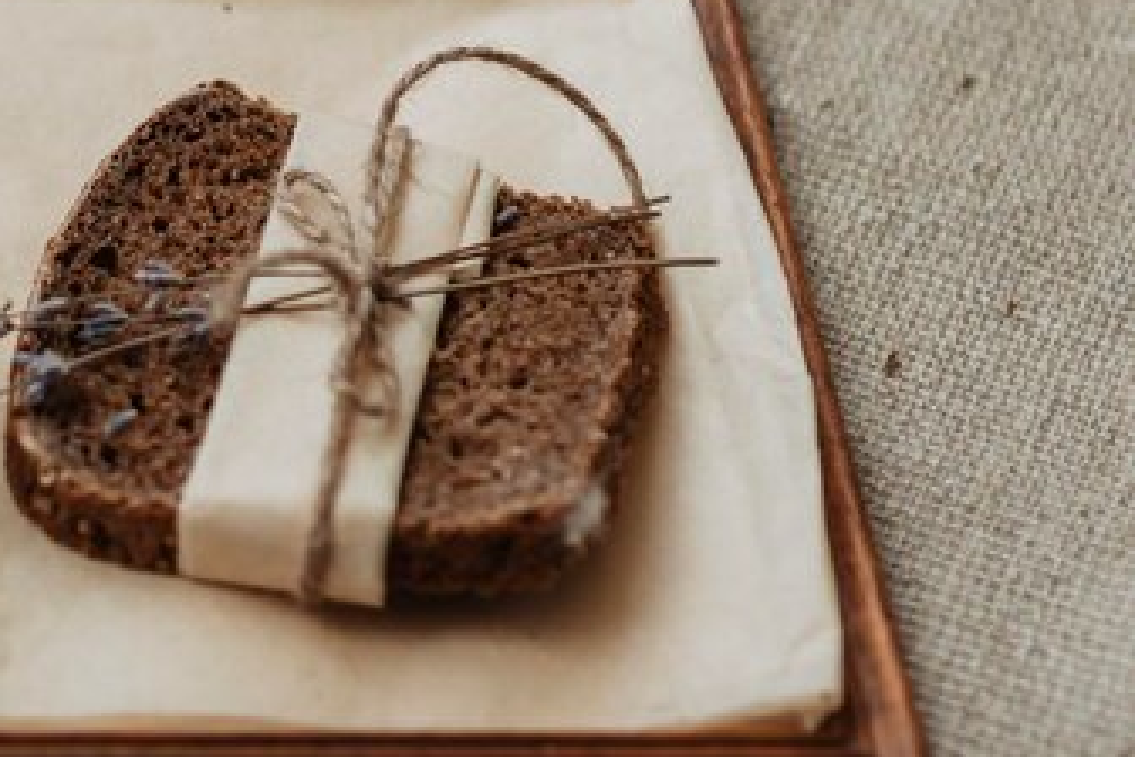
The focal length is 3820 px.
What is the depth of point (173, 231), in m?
0.665
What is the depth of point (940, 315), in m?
0.705
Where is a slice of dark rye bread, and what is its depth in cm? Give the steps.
Position in the image: (471, 420)
Endpoints: (38, 299), (633, 420)
Size in the image = √((633 - 38)² + (420 - 299)²) = 607 px
Physical size ≈ 10.1 cm
Distance = focal length · physical size / size in the image = 3820 · 10.1 / 607 = 63.6 cm
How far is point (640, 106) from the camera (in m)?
0.713
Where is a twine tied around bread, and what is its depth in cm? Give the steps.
Position in the image: (369, 272)
Endpoints: (302, 596), (477, 49)
Size in the image = √((477 - 302)² + (596 - 49)²) = 574 px
Physical size ≈ 9.7 cm
Distance = focal length · physical size / size in the image = 3820 · 9.7 / 574 = 64.6 cm
